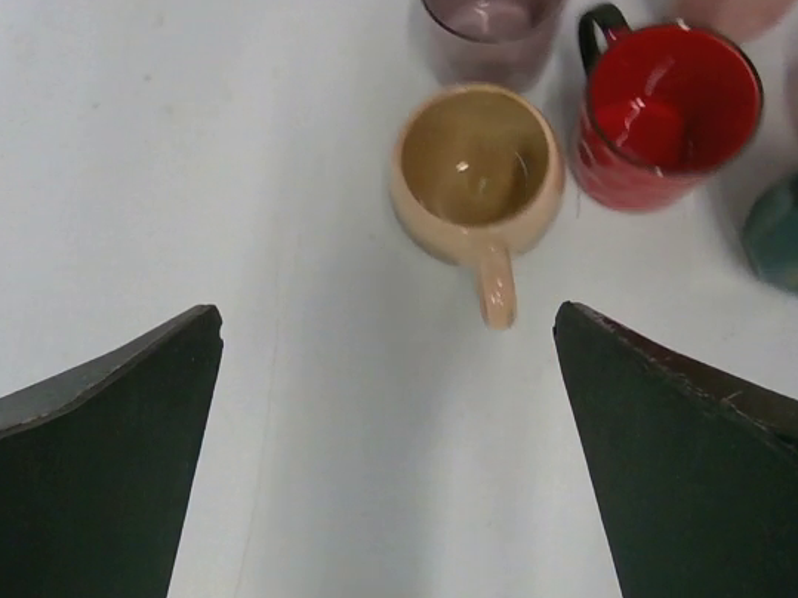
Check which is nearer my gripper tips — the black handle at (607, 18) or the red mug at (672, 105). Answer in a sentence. Comparing distances from the fingertips to the black handle at (607, 18) and to the red mug at (672, 105), the shorter one belongs to the black handle.
